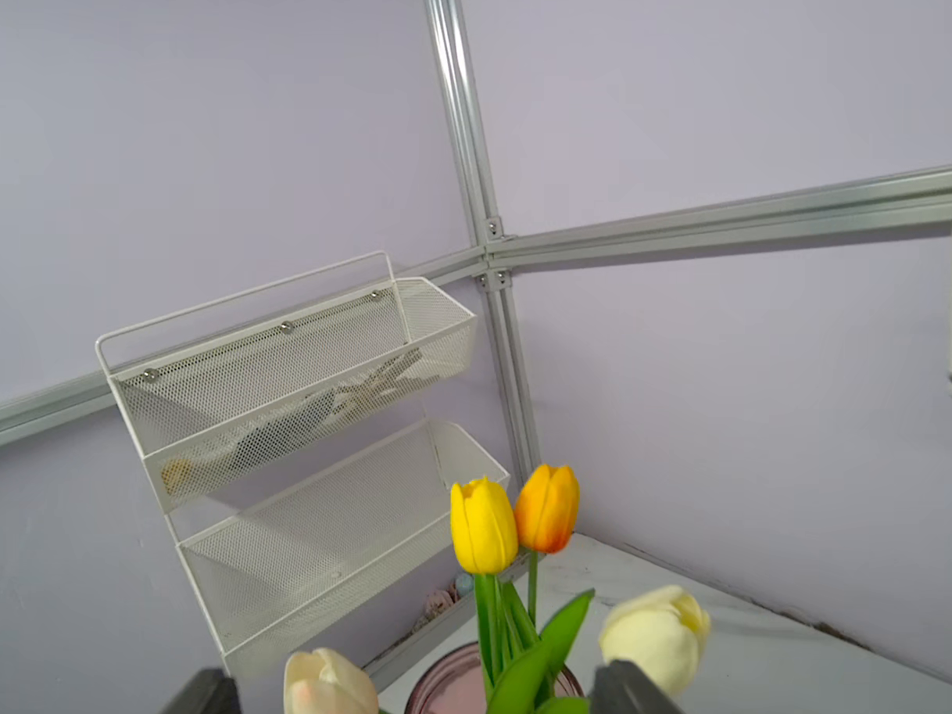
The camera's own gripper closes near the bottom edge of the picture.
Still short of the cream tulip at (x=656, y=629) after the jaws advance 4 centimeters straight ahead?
yes
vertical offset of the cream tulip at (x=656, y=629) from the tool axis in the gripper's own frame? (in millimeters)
down by 78
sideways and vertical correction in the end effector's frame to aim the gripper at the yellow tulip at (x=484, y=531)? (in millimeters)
right by 36; down by 91
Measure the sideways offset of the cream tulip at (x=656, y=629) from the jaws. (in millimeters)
right by 93
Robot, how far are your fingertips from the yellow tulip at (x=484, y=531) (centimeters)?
17.8
